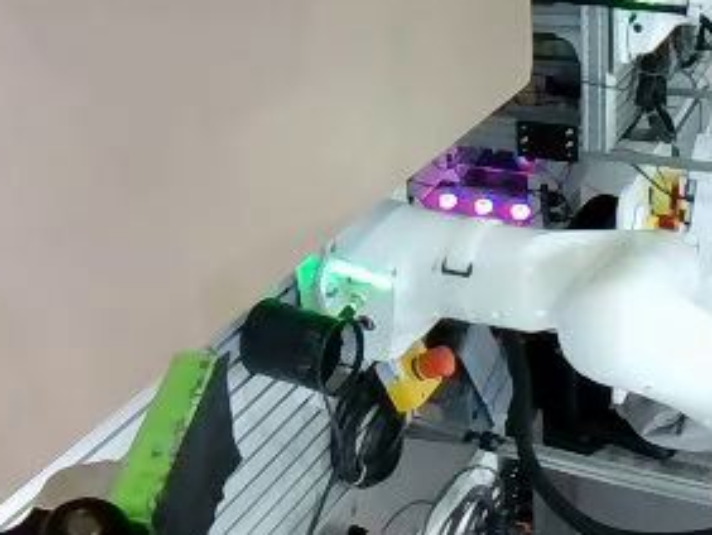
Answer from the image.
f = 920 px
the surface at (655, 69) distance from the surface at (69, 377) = 184.2 centimetres.
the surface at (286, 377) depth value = 92.6 centimetres.
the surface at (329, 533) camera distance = 119.6 centimetres.
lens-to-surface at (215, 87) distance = 61.2 centimetres.
